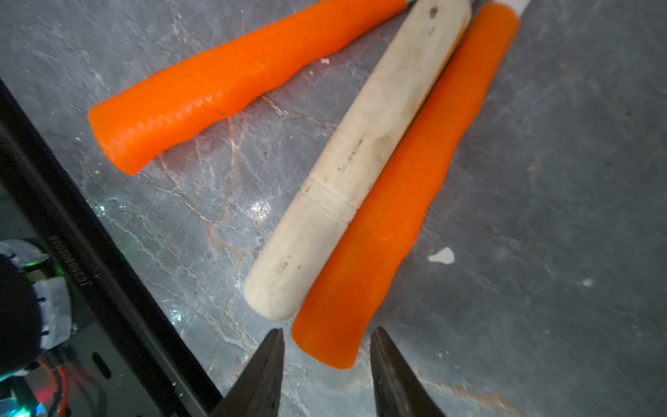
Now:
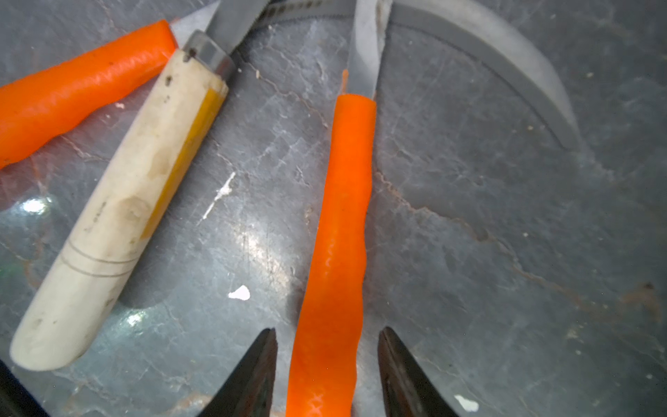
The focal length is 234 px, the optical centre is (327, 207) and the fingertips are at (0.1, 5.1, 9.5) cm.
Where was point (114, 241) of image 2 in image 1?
[361, 183]
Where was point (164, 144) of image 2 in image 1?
[421, 79]
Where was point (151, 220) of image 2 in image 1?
[384, 166]
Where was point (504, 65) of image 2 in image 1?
out of view
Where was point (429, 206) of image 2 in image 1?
out of view
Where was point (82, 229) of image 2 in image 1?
[335, 168]
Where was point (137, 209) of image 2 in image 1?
[384, 150]
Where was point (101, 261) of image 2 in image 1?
[347, 204]
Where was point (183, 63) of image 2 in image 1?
out of view
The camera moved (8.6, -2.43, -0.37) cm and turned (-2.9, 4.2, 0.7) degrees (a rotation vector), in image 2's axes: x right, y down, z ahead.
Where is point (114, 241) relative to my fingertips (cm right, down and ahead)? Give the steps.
In image 1: (361, 183)
Lens distortion: small
With the camera's turn undone = (361, 183) rotated by (2.9, -4.2, -0.7) degrees = (343, 171)
Shift in x = 343 - 114 = 229 px
Pixels from centre = 343 - 327 = 16 px
Depth = (focal length * move right - pixels from centre * move ahead) / shift = (234 * 8.6 - 16 * (-0.37)) / 229 = (2012.4 - (-5.92)) / 229 = 2018.32 / 229 = 8.8 cm
Right of the camera = (x - centre x) * depth / focal length = (114 - 327) * 8.8 / 234 = -8.0 cm
Down from the camera = (y - centre y) * depth / focal length = (241 - 207) * 8.8 / 234 = 1.3 cm
Offset = (right, down, depth) - fingertips = (-8.0, 1.3, 8.8) - (0.1, 5.1, 9.5) = (-8.1, -3.8, -0.7) cm
Would closing now pinch that exact spot? no
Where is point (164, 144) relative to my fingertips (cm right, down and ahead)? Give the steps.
In image 1: (421, 79)
Lens distortion: small
With the camera's turn undone = (421, 79) rotated by (2.9, -4.2, -0.7) degrees = (402, 66)
Shift in x = 402 - 164 = 238 px
Pixels from centre = 402 - 327 = 75 px
Depth = (focal length * move right - pixels from centre * move ahead) / shift = (234 * 8.6 - 75 * (-0.37)) / 238 = (2012.4 - (-27.75)) / 238 = 2040.15 / 238 = 8.6 cm
Right of the camera = (x - centre x) * depth / focal length = (164 - 327) * 8.6 / 234 = -6.0 cm
Down from the camera = (y - centre y) * depth / focal length = (144 - 207) * 8.6 / 234 = -2.3 cm
Offset = (right, down, depth) - fingertips = (-6.0, -2.3, 8.6) - (0.1, 5.1, 9.5) = (-6.1, -7.4, -0.9) cm
Would closing now pinch that exact spot? no
